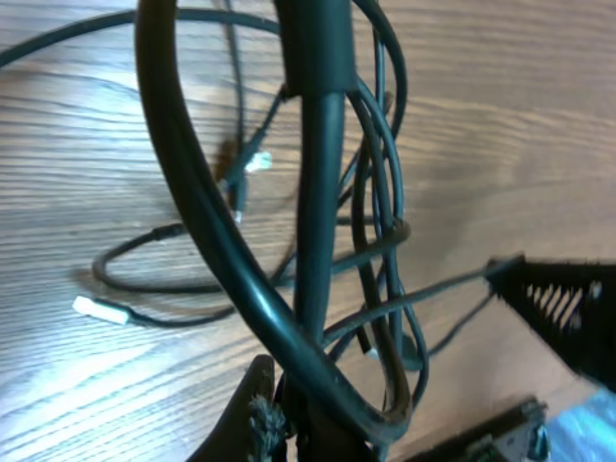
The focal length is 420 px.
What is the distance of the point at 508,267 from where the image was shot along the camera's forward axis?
0.906 feet

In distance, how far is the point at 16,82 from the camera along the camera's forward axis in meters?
0.192

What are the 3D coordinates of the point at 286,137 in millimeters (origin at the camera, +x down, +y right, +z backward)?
(-62, -14, -277)

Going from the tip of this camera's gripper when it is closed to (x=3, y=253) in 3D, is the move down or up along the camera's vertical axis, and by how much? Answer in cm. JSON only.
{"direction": "up", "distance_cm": 2.2}

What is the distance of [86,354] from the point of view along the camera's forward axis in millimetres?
241

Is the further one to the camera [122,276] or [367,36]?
[367,36]

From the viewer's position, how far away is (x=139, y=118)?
0.225 meters

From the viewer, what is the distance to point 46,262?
0.715 feet

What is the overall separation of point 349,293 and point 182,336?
0.450ft

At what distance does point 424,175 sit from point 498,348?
0.260m

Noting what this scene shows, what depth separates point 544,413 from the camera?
556mm

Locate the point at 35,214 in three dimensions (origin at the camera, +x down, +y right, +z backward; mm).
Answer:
(-8, -141, -210)

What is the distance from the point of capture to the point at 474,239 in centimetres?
41.3

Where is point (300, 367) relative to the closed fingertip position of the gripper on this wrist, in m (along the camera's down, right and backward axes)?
(-0.011, 0.003, 0.026)

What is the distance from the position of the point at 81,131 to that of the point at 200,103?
6.7cm

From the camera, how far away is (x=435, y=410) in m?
0.452

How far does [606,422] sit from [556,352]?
2.885 ft

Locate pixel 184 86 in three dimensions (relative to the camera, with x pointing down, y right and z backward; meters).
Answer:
(-0.082, -0.070, -0.234)

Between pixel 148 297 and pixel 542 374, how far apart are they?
54.0cm

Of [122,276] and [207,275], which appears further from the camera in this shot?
[207,275]

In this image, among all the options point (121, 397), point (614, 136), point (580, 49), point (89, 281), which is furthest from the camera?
point (614, 136)

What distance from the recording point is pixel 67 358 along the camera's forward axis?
0.773ft

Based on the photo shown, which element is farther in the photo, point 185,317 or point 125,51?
point 185,317

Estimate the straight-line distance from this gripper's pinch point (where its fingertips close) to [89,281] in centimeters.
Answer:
18.2

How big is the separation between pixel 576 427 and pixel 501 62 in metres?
0.908

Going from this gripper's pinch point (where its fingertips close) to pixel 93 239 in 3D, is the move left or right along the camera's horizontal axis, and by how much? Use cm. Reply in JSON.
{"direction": "left", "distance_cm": 11.6}

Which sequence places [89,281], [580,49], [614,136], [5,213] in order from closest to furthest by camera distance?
1. [5,213]
2. [89,281]
3. [580,49]
4. [614,136]
